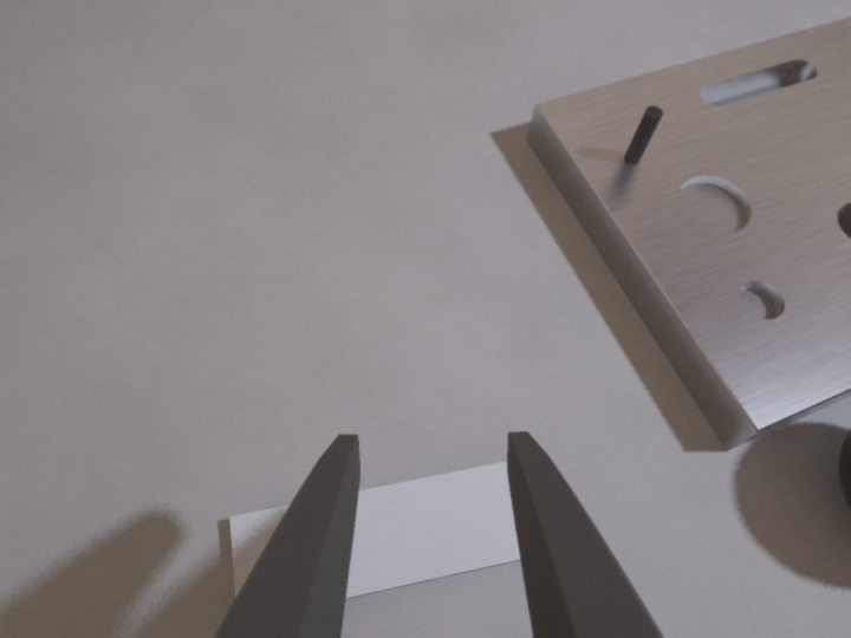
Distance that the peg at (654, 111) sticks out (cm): 2.0
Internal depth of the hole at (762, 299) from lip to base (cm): 0.5
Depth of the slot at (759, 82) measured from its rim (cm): 1.0
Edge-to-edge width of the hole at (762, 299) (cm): 1.3
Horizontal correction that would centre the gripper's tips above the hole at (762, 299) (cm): 11.0
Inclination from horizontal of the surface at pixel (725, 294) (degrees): 0
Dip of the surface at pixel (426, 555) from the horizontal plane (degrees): 0
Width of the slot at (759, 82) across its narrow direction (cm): 1.0
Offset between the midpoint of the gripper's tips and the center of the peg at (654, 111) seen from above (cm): 12.5
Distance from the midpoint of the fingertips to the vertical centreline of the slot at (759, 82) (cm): 18.5
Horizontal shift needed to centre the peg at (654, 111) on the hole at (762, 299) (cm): 5.9
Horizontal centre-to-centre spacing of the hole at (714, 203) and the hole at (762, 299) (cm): 3.4
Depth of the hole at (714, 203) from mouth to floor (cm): 0.3
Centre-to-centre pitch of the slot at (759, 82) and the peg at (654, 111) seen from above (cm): 6.3
